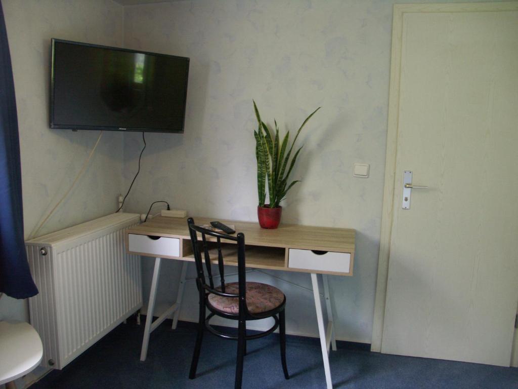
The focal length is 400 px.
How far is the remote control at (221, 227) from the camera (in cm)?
221.3
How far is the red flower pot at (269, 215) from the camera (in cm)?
233.2
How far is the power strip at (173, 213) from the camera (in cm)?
257.4
